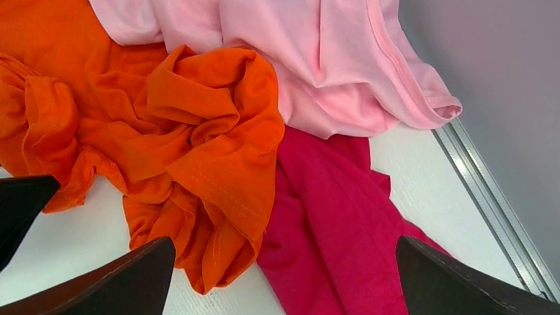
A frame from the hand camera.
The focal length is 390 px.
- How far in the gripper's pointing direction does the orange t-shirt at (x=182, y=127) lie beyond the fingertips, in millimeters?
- 181 mm
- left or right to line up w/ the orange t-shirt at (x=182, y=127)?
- left
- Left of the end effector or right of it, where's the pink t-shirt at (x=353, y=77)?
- right
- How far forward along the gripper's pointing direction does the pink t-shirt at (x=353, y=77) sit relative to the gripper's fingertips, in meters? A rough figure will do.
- 0.22 m
